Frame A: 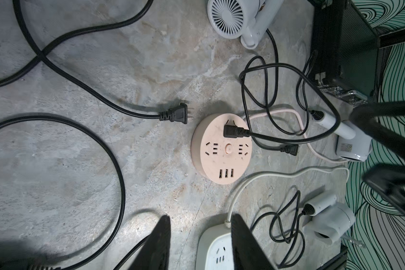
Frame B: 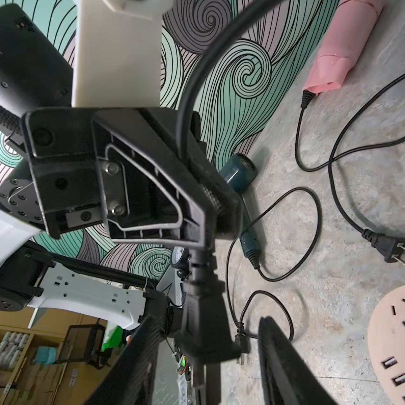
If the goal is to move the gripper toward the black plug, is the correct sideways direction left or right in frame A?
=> right
